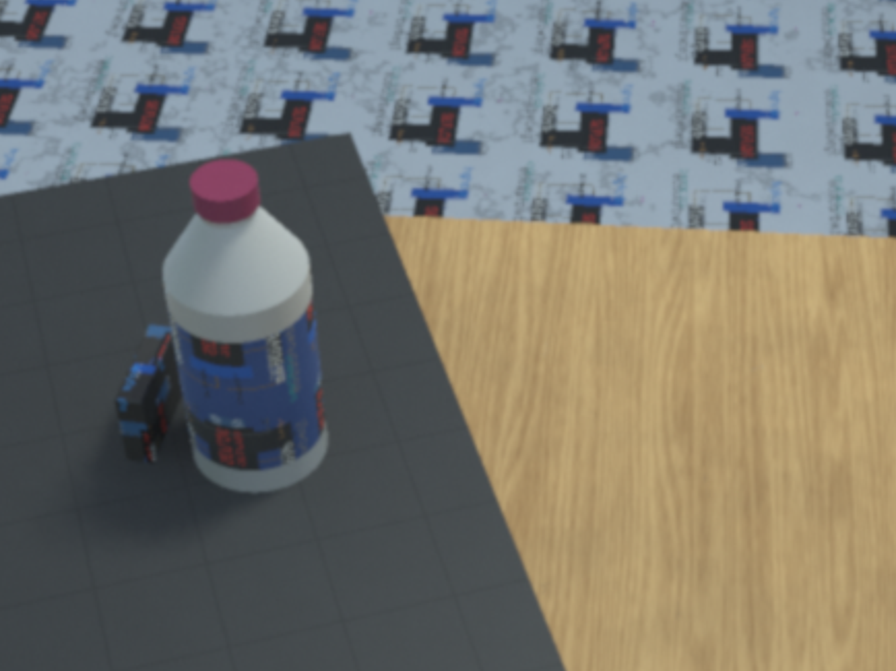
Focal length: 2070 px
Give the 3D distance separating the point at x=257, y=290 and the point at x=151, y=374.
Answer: 11 cm
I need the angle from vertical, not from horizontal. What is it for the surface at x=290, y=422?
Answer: 0 degrees
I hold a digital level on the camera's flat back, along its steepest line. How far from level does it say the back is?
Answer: 48 degrees
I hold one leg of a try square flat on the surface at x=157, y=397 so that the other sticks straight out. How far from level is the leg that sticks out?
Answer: 1 degree
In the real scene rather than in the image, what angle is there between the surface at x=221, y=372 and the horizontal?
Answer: 90 degrees
